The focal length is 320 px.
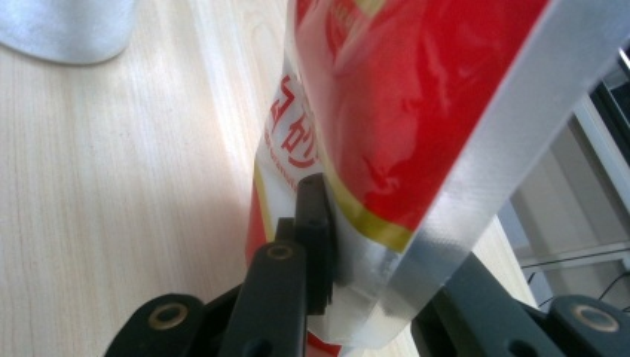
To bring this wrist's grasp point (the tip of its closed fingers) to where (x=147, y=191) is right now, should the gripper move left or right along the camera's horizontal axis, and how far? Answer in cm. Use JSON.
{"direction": "left", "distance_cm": 9.8}

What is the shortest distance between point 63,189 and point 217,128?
0.304ft

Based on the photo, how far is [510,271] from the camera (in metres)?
0.399

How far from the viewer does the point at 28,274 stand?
0.431 feet

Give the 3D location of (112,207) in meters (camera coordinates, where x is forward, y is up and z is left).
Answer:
(0.159, -0.014, 0.100)

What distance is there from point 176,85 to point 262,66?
85 millimetres

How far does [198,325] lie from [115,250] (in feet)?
0.395

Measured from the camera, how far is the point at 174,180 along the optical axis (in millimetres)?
183

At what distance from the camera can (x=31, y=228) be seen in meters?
0.138

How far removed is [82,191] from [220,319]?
130 millimetres

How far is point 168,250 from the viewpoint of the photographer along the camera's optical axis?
0.166m

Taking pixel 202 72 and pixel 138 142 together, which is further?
pixel 202 72

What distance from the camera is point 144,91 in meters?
0.195

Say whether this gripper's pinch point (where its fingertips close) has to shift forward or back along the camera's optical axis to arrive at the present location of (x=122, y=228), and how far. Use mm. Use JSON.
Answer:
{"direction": "forward", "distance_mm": 45}

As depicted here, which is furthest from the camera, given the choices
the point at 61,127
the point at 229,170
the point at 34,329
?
the point at 229,170

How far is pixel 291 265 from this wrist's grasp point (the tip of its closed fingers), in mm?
49

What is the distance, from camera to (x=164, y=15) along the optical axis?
231mm

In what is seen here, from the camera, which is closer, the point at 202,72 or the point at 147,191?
the point at 147,191

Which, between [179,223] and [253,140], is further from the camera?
[253,140]

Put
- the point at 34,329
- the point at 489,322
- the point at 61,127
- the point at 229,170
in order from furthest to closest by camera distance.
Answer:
the point at 229,170, the point at 61,127, the point at 34,329, the point at 489,322

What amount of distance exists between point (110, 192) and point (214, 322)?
12.9 cm

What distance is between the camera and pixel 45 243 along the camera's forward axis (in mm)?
138

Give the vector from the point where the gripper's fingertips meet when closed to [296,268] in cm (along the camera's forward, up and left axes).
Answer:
(-4.6, -1.2, 1.3)

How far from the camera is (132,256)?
15.5 cm

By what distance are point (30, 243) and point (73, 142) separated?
0.052 meters

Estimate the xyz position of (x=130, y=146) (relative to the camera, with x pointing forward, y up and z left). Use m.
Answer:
(0.176, 0.017, 0.101)

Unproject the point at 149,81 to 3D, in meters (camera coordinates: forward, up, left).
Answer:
(0.199, 0.060, 0.102)
